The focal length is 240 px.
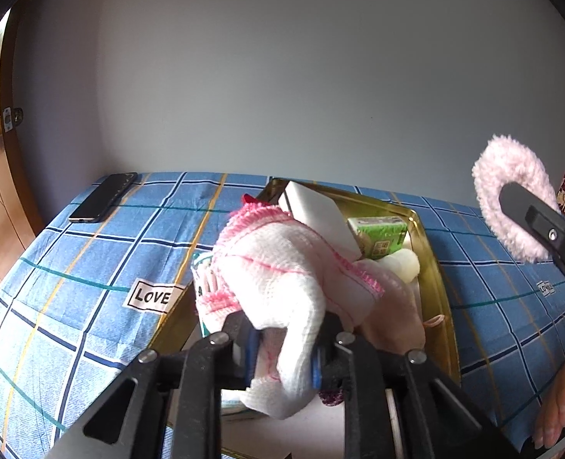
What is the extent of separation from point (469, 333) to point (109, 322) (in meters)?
0.36

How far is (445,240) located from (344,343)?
1.100 feet

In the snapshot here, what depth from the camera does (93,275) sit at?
0.643 feet

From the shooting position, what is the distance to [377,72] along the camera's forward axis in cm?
30.4

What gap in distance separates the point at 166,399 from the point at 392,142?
45.3 centimetres

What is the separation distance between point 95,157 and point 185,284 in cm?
41.0

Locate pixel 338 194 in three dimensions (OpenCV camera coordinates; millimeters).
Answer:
(72, -44, 293)

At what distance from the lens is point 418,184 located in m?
0.42

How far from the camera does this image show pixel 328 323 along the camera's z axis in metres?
0.09

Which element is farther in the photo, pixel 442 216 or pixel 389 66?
pixel 442 216

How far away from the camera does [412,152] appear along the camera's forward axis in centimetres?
38.4

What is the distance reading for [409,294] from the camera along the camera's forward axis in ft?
0.54

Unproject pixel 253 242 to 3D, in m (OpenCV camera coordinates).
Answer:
(-0.013, 0.006, 0.106)

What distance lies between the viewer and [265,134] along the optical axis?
14.76 inches

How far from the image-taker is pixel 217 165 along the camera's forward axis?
1.331ft

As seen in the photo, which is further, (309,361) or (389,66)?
(389,66)

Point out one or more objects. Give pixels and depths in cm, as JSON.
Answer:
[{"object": "green carton", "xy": [382, 237], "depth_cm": 22.5}, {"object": "gold tray", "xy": [436, 279], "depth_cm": 17.7}, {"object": "phone", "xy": [104, 198], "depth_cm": 31.0}, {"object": "peach cloth", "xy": [397, 310], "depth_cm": 15.6}, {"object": "white sponge block", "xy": [316, 213], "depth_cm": 20.3}]

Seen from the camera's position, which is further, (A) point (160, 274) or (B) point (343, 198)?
(B) point (343, 198)
